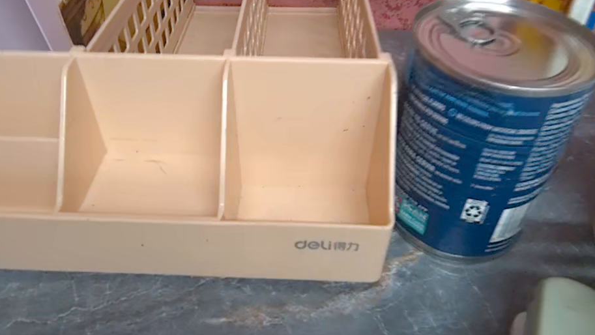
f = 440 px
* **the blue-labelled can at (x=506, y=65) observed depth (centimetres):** 19.6
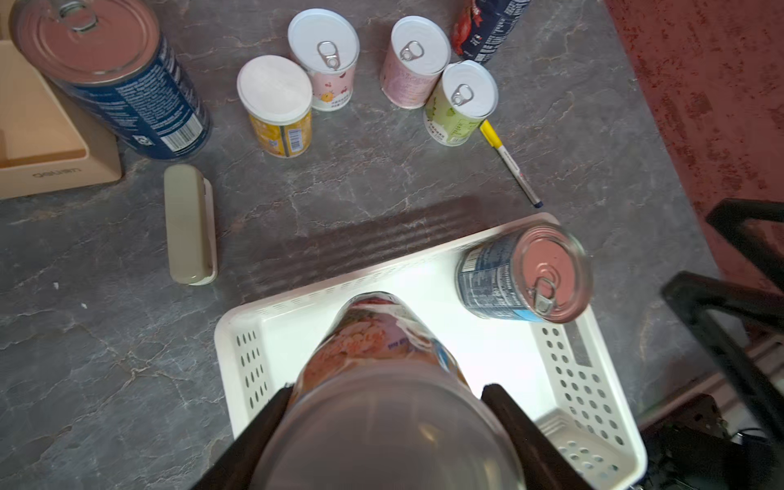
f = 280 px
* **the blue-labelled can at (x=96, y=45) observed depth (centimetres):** 19.6
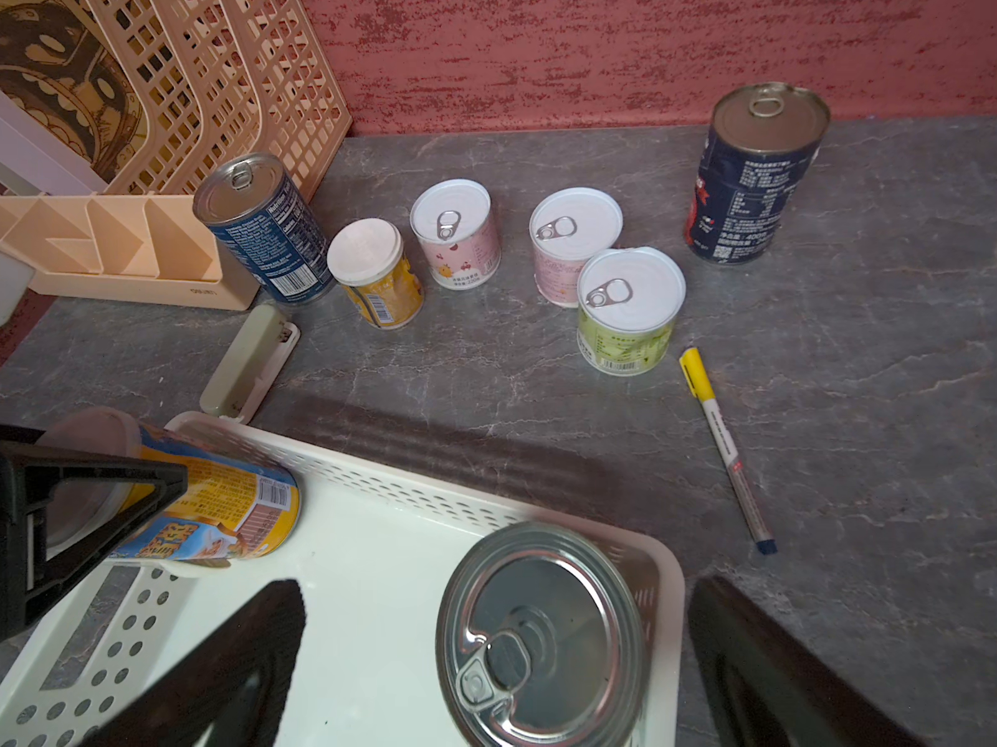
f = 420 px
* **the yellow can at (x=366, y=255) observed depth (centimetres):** 35.3
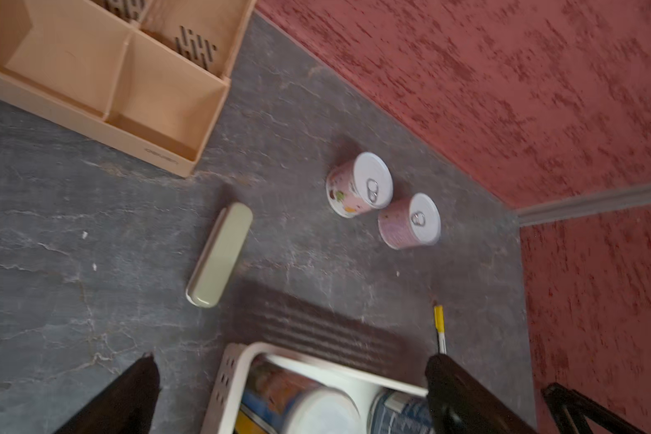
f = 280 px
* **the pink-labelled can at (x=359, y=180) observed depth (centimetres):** 37.7
